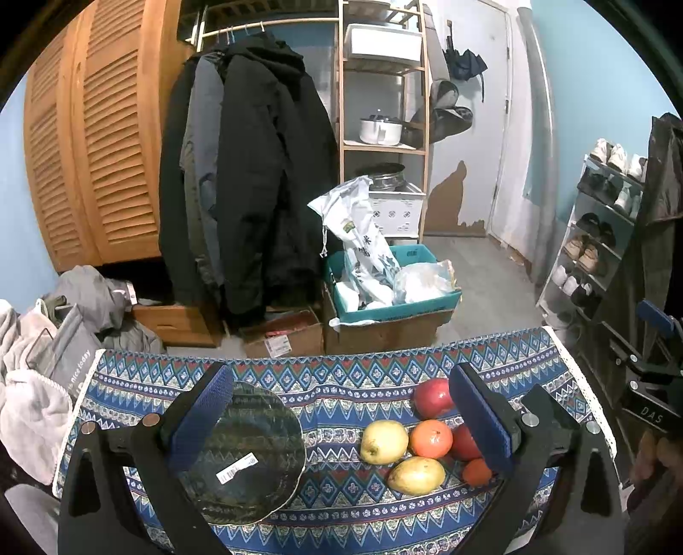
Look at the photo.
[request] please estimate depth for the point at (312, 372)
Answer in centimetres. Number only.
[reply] 44.4
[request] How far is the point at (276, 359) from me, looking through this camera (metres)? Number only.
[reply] 0.471
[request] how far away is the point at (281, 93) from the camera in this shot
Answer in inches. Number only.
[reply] 20.1
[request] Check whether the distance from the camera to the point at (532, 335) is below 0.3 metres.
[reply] No
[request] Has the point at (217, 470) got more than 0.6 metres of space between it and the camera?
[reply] No
